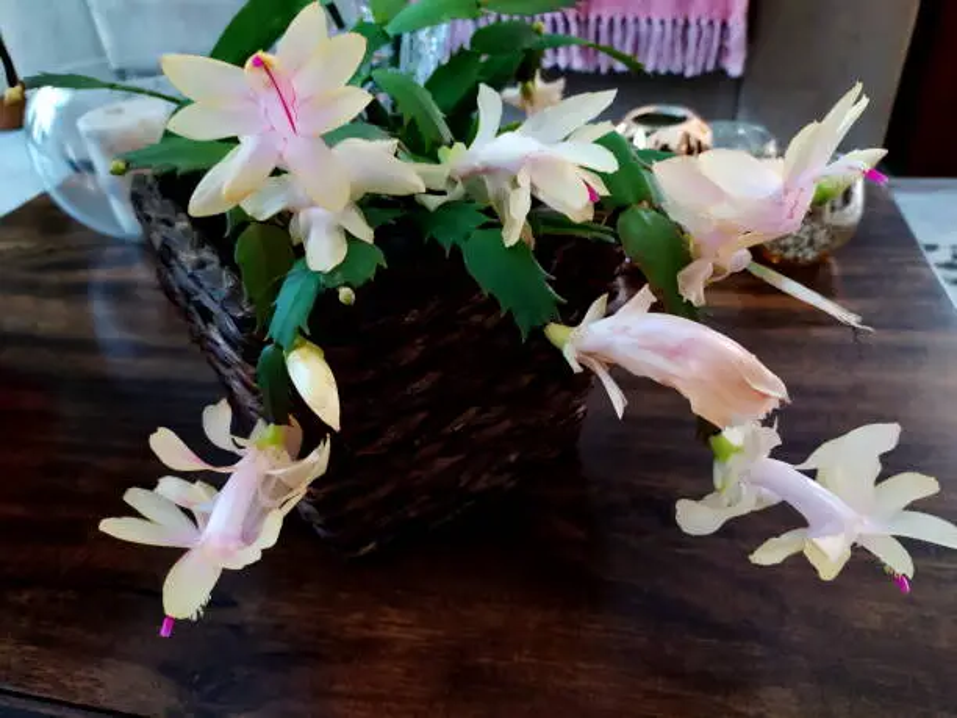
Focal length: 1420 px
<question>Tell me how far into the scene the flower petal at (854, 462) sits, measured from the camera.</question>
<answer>17.1 inches</answer>
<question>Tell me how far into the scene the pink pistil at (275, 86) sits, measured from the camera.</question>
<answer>14.3 inches</answer>
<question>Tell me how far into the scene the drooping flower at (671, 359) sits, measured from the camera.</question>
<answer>15.3 inches</answer>
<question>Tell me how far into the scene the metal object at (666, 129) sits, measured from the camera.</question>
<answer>28.2 inches</answer>
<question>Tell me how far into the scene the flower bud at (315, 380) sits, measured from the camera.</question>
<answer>15.5 inches</answer>
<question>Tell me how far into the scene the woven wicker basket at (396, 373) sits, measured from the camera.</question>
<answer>17.3 inches</answer>
